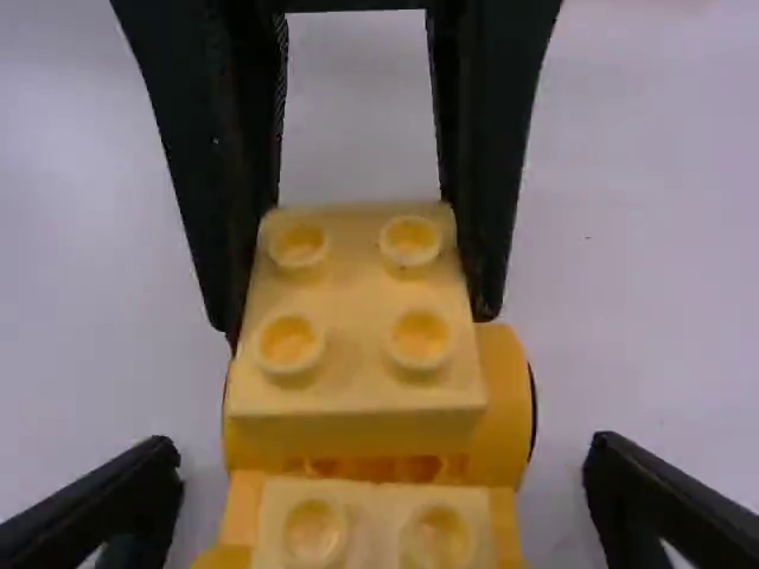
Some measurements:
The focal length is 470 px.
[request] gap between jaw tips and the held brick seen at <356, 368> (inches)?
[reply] 1.7
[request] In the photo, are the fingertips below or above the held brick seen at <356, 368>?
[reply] below
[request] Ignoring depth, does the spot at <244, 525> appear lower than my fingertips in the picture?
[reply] yes
